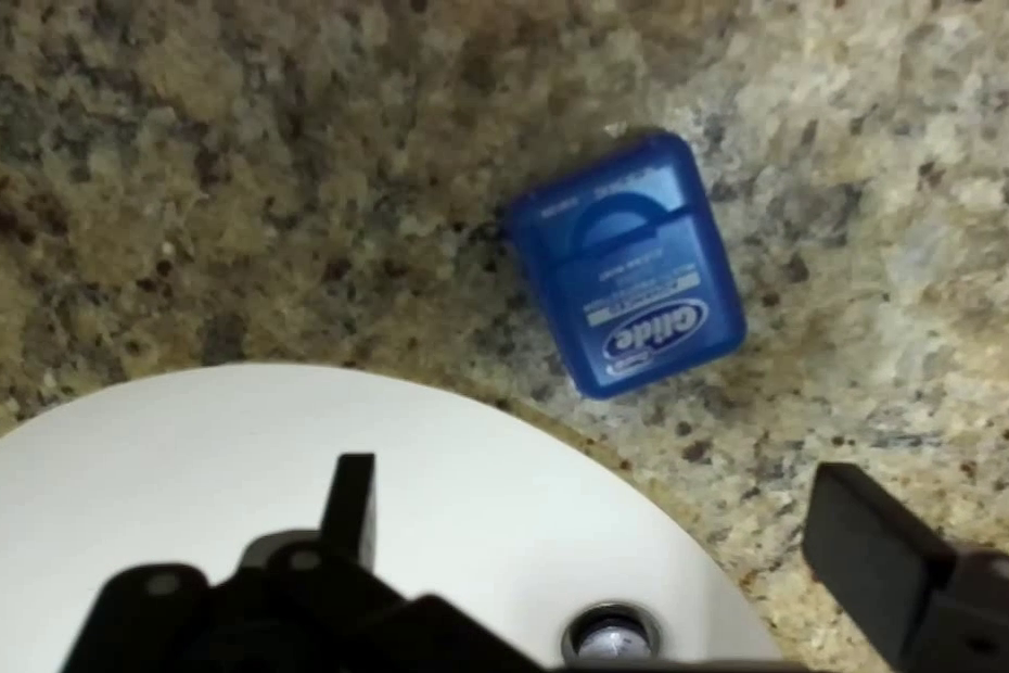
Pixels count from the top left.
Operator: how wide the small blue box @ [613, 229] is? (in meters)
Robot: The small blue box @ [613, 229]: about 0.039 meters.
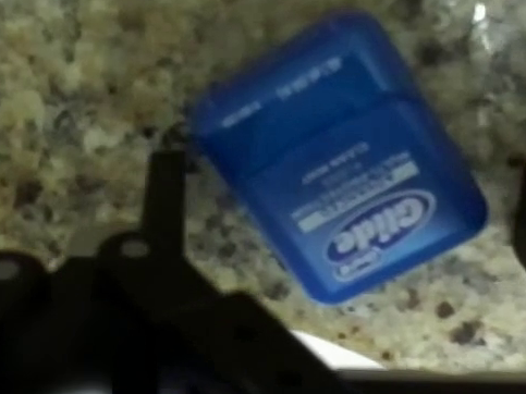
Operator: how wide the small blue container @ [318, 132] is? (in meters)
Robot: The small blue container @ [318, 132]: about 0.038 meters.
